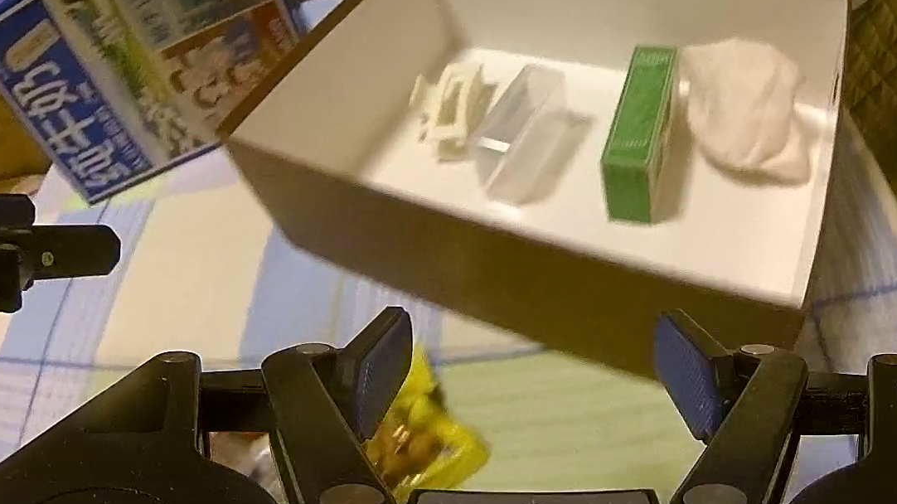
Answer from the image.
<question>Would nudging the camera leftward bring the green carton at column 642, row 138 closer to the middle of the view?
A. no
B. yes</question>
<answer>A</answer>
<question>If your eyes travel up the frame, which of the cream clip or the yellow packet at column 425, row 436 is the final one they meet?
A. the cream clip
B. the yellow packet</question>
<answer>A</answer>
